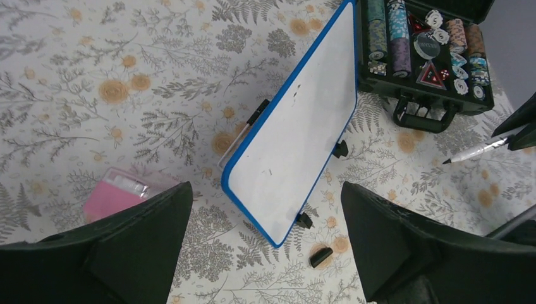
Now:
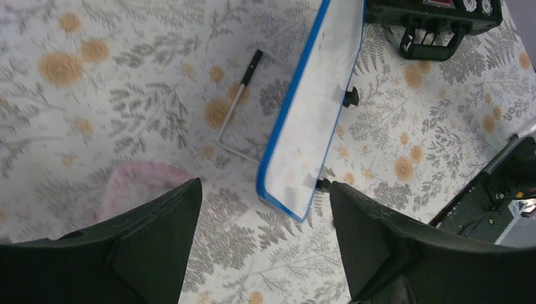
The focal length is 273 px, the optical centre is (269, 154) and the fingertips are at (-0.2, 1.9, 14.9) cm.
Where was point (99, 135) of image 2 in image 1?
[126, 143]
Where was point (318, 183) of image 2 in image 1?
[297, 217]
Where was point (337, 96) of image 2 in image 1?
[329, 146]
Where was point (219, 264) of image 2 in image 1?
[195, 272]
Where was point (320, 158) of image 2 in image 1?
[303, 195]
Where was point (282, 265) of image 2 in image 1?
[253, 288]
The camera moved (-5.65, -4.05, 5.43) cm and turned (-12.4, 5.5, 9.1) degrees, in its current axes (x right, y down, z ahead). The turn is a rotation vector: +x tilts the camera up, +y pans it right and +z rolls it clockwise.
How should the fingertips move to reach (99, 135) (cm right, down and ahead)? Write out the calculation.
In image 1: (126, 143)
Lens distortion: small
Corrected for the turn = (126, 143) rotated by (12.4, -5.5, -9.1) degrees = (82, 107)
Shift in y = 107 − 135 = -28 px
Pixels from centre = 107 − 154 = -47 px
Depth = (focal length × move down − pixels from centre × move ahead) / shift = (273 × (-4.05) − (-47) × 5.43) / (-28) = (-1105.65 − (-255.21)) / (-28) = -850.44 / (-28) = 30.4 cm
Right of the camera ≈ -19.1 cm
Down from the camera ≈ -2.2 cm
From the fingertips = (right, down, depth) − fingertips = (-19.1, -2.2, 30.4) − (-0.2, 1.9, 14.9) = (-18.9, -4.1, 15.5) cm
Between the fingers? no
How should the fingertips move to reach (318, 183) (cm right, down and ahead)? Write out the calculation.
In image 1: (297, 217)
Lens distortion: small
Corrected for the turn = (297, 217) rotated by (12.4, -5.5, -9.1) degrees = (275, 154)
Shift in x = 275 − 318 = -43 px
Pixels from centre = 275 − 269 = 6 px
Depth = (focal length × move right − pixels from centre × move ahead) / shift = (273 × (-5.65) − 6 × 5.43) / (-43) = (-1542.45 − 32.58) / (-43) = -1575.03 / (-43) = 36.6 cm
Right of the camera = (x − centre x) × depth / focal length = (318 − 269) × 36.6 / 273 = 6.6 cm
Down from the camera = (y − centre y) × depth / focal length = (183 − 154) × 36.6 / 273 = 3.9 cm
From the fingertips = (right, down, depth) − fingertips = (6.6, 3.9, 36.6) − (-0.2, 1.9, 14.9) = (6.8, 2.0, 21.7) cm
Between the fingers? no
